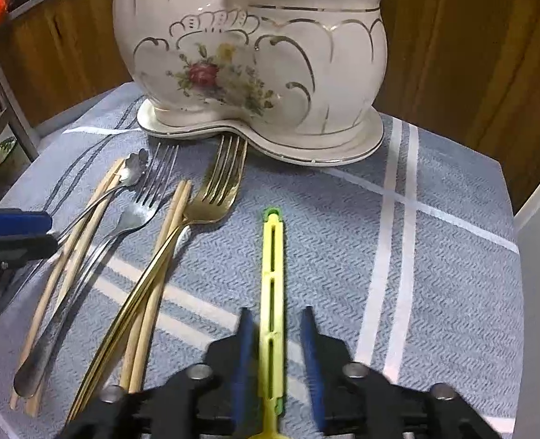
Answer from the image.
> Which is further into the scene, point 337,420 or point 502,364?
Point 502,364, by depth.
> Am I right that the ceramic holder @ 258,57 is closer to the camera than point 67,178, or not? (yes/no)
yes
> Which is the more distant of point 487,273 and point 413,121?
Probably point 413,121.
